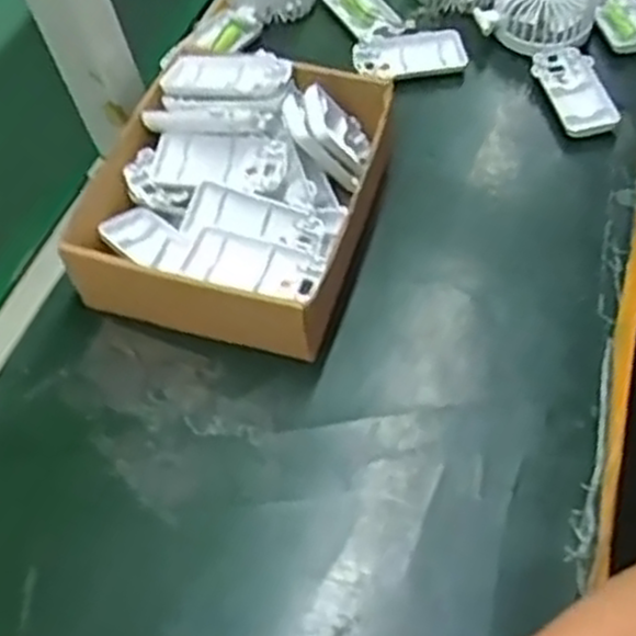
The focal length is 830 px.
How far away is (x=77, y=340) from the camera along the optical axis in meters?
0.588

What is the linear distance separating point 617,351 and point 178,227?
0.321m

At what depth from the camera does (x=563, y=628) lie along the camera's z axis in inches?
16.63

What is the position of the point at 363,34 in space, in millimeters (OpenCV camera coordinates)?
(41, -255, 732)

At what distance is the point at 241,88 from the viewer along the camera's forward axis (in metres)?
0.613

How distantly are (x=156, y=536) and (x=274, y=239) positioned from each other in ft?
0.667

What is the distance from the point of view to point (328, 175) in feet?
1.993

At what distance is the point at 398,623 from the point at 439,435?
0.115 m

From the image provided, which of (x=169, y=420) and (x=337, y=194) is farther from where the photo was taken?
(x=337, y=194)

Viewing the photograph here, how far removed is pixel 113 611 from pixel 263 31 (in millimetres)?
492

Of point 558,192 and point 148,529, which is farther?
point 558,192

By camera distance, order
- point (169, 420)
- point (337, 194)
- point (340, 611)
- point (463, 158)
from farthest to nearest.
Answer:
point (463, 158)
point (337, 194)
point (169, 420)
point (340, 611)

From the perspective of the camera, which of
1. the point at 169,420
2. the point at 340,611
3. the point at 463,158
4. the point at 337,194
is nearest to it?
the point at 340,611

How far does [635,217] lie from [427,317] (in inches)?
7.10

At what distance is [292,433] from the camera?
0.539 m

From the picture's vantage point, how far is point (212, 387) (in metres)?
0.559

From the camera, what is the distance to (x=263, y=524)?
0.511m

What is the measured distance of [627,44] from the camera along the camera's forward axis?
2.327 ft

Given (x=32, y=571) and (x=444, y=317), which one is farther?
(x=444, y=317)

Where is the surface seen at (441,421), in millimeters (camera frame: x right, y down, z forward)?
(79, 66, 534)

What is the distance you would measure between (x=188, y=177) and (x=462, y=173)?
0.233 metres

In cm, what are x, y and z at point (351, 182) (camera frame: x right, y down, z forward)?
(2.5, -10.1, 61.2)

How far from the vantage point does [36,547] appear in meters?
0.514
